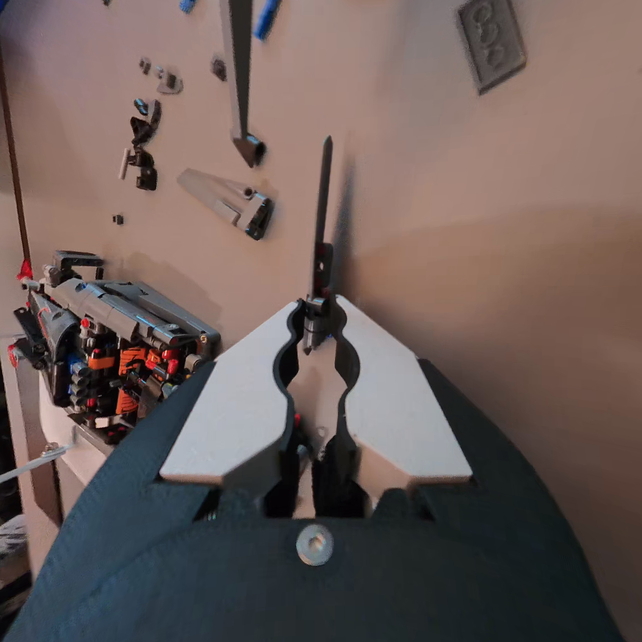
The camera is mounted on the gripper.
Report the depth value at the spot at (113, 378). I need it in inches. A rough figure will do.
9 in
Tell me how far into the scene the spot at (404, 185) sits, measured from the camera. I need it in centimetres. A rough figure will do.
14 cm
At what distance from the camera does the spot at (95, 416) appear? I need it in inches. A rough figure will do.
9 in
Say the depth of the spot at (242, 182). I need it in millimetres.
189 mm
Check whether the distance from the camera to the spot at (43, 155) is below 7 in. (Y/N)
N
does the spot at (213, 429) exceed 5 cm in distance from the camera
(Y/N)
Y
